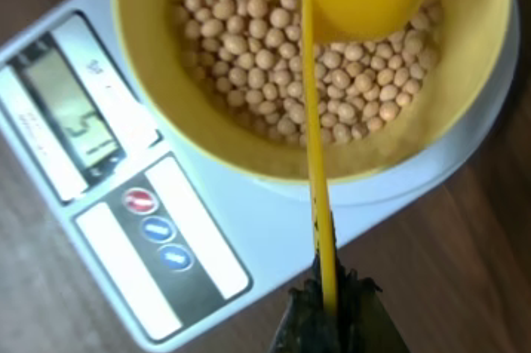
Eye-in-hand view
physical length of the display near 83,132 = 0.052 m
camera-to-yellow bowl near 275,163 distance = 0.154 m
